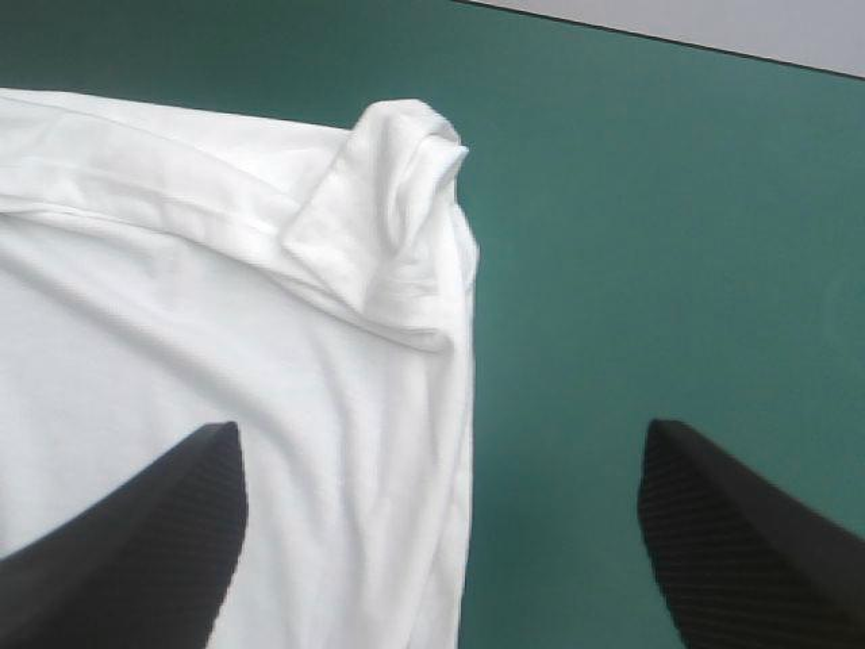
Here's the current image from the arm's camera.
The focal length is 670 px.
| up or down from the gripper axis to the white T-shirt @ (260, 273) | down |
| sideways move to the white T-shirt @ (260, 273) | 0.090 m to the left |
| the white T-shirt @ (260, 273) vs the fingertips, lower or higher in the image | higher |
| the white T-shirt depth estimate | 0.344 m |
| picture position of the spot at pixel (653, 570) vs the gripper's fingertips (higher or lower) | lower |
